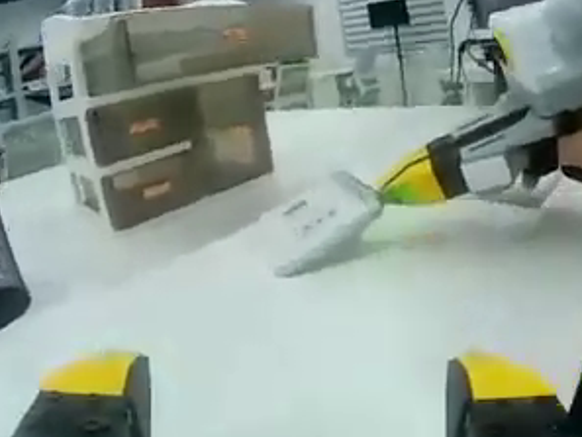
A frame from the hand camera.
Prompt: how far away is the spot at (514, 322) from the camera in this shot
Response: Around 19.3cm.

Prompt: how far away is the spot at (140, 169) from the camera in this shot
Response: Around 40.6cm.

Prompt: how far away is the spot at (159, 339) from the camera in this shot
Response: Around 23.6cm.

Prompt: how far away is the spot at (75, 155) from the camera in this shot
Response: Around 45.2cm.

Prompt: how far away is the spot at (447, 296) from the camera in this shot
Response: Around 23.1cm.

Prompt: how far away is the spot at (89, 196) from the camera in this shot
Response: Around 47.3cm.

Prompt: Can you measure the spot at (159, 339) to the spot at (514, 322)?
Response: That's roughly 20.2cm.

